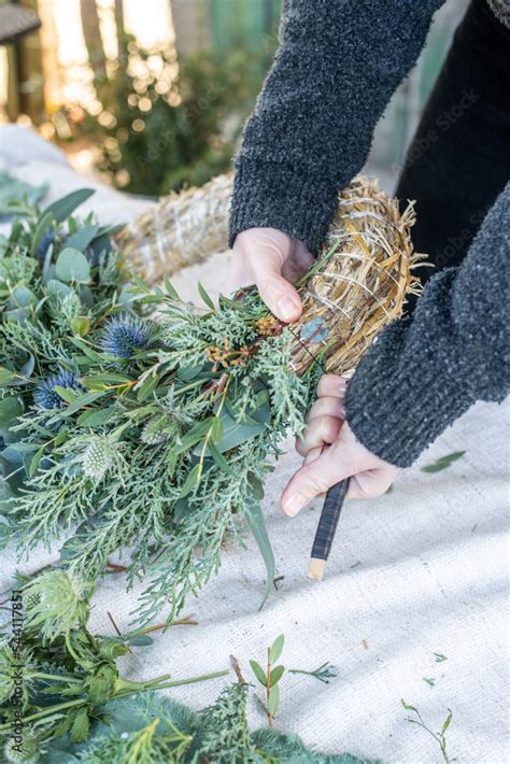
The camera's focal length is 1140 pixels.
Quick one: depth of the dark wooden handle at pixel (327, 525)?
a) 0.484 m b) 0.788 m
b
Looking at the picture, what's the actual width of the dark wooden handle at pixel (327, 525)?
0.012 m
